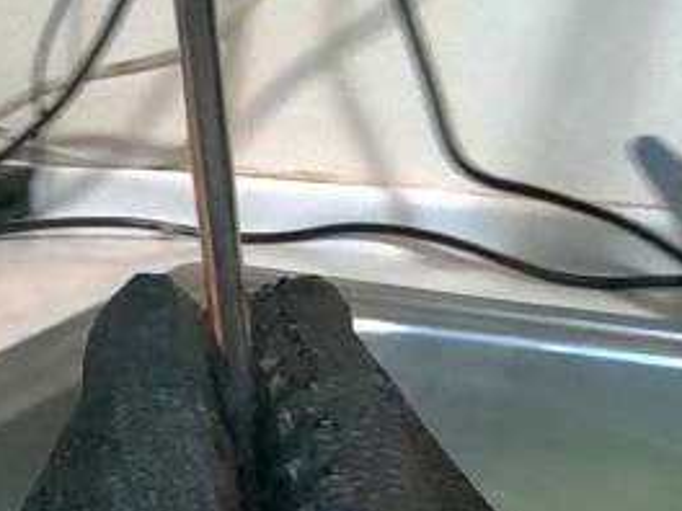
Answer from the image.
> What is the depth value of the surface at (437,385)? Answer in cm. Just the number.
47
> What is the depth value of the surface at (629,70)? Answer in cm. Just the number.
52
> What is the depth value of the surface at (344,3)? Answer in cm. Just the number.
55
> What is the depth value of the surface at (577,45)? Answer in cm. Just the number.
52
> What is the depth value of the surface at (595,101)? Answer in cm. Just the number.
53
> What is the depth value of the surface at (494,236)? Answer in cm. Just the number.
55
